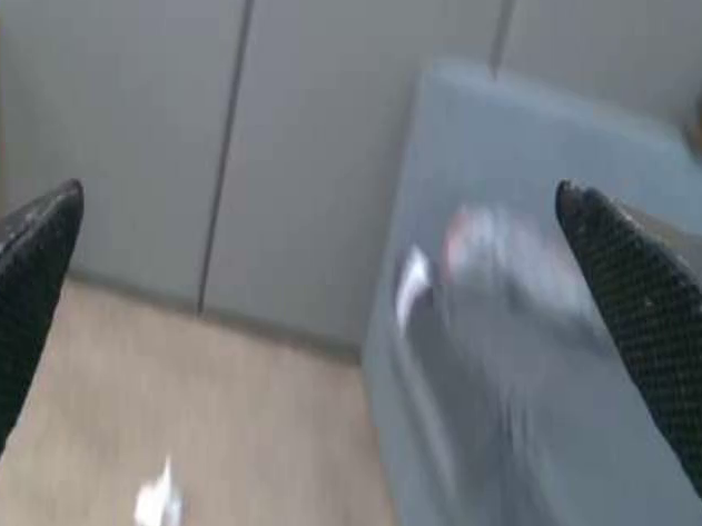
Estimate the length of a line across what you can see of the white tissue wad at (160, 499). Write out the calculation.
Actual size ≈ 7.1 cm
Edges: (136, 499), (183, 499)
Apparent size = 183 - 136 = 47 px
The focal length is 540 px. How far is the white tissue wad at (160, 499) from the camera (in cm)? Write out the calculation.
Depth = focal length · actual size / apparent size = 540 · 7.1 / 47 = 81.6 cm
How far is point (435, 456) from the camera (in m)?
0.757
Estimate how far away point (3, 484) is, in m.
0.758
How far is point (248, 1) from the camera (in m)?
1.257
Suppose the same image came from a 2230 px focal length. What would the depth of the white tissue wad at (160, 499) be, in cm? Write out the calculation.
Depth = focal length · actual size / apparent size = 2230 · 7.1 / 47 = 336.9 cm
